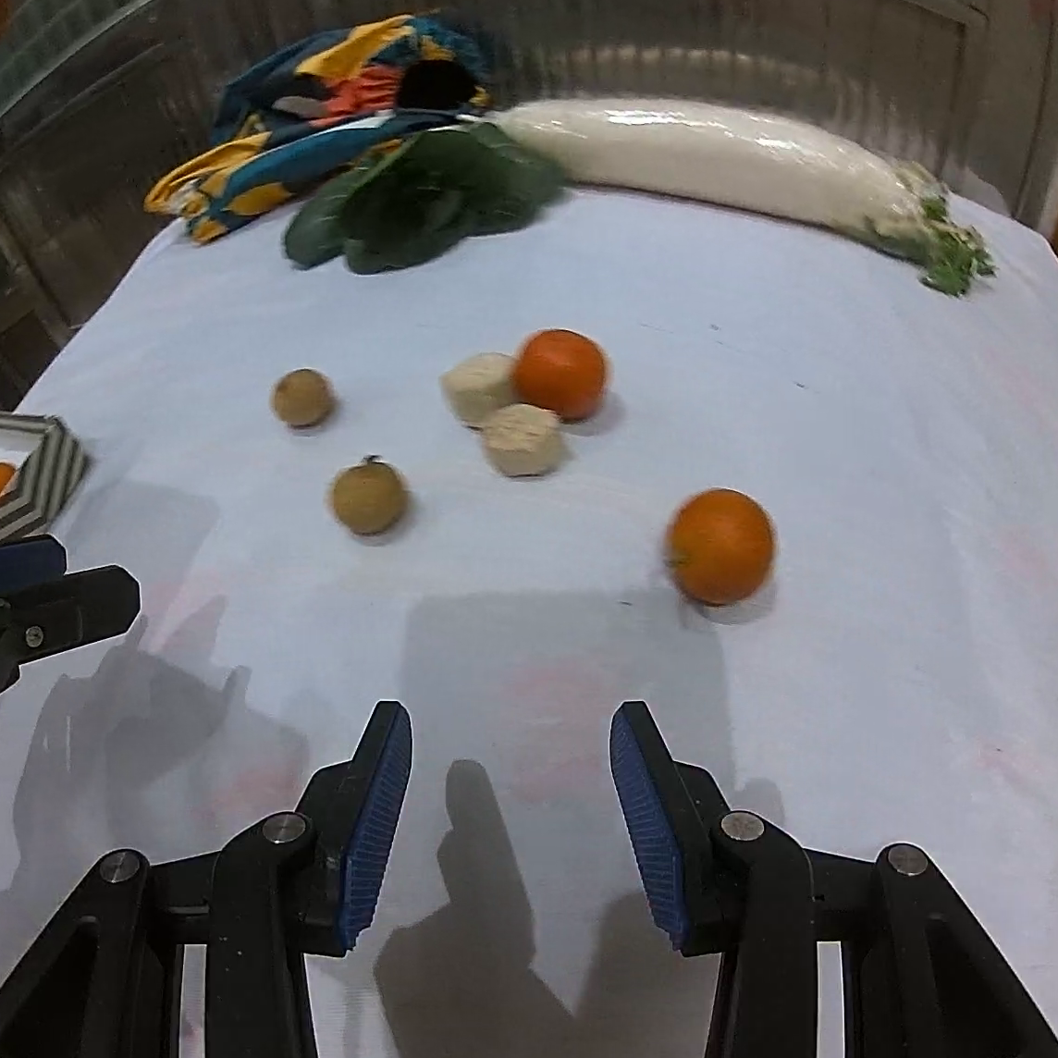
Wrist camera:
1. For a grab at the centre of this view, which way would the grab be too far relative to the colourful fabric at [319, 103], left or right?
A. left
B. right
B.
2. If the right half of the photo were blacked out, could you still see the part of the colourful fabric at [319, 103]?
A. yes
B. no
A.
